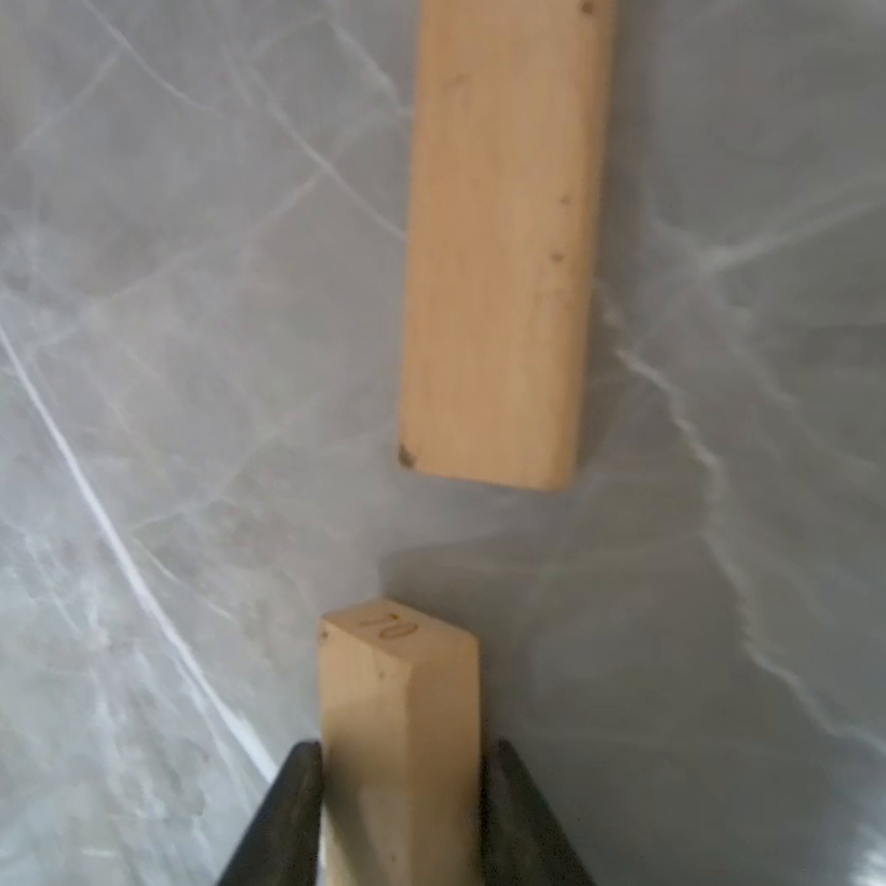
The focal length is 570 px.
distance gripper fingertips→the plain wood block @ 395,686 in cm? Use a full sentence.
The Euclidean distance from the gripper fingertips to the plain wood block @ 395,686 is 2.4 cm.
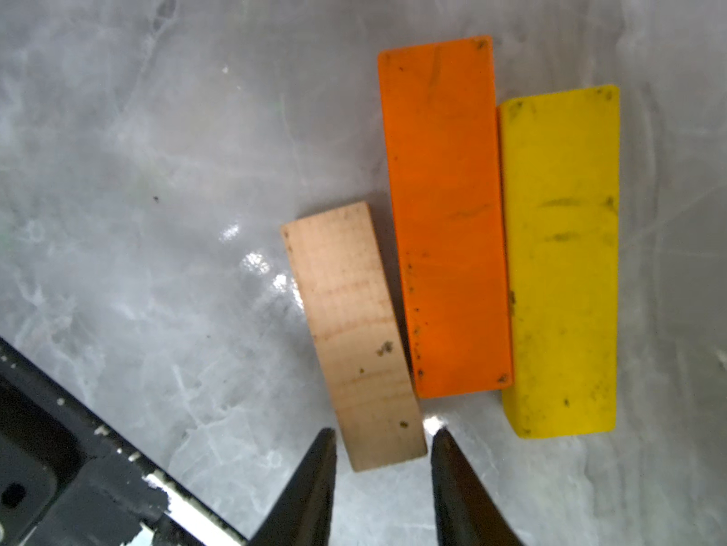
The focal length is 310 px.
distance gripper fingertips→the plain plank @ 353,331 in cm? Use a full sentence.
The Euclidean distance from the gripper fingertips to the plain plank @ 353,331 is 3.6 cm.
